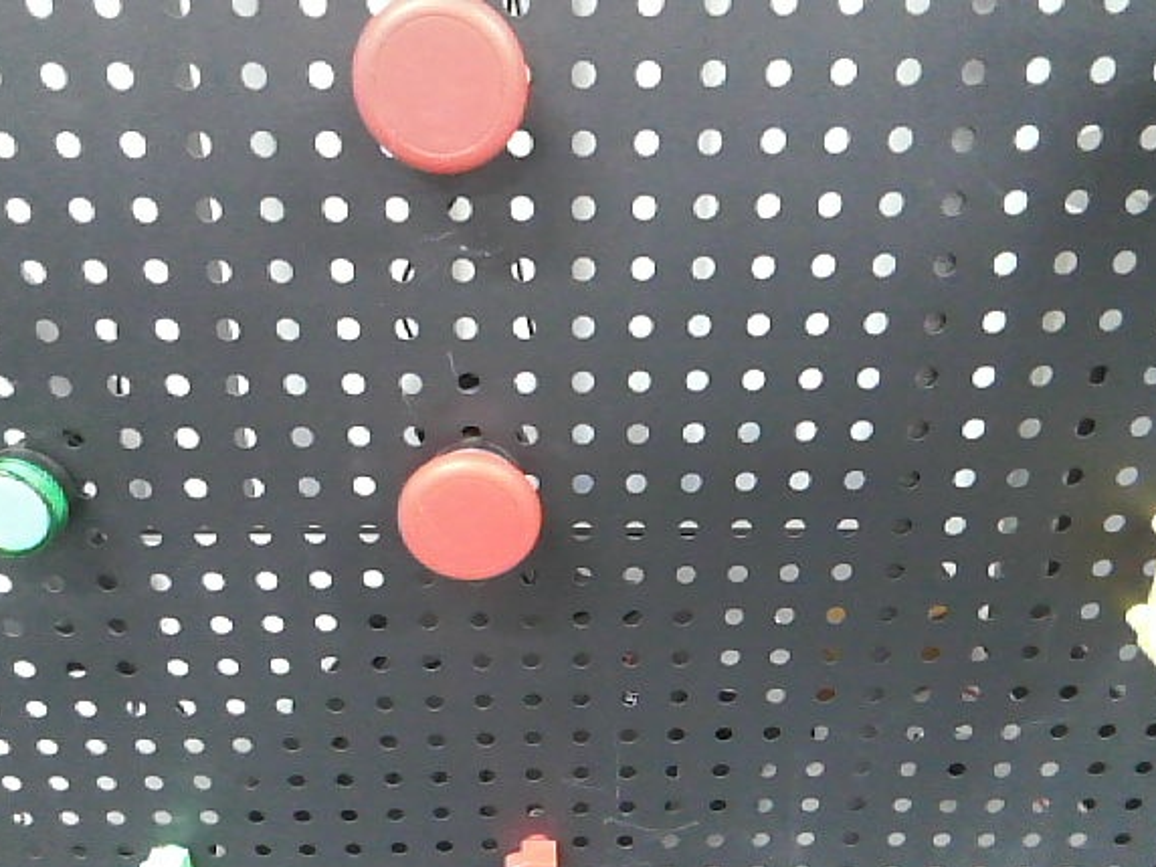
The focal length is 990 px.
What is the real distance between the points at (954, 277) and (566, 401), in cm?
11.0
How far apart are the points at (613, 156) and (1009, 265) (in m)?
0.11
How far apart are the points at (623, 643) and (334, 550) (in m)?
0.09
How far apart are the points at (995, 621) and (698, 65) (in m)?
0.19
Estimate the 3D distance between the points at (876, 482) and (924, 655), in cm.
6.8
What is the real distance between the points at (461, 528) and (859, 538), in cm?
12.0
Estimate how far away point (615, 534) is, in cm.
29.6
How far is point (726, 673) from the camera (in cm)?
31.9
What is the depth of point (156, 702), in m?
0.32
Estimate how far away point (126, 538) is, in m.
0.29
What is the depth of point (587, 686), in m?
0.32
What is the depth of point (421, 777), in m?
0.34
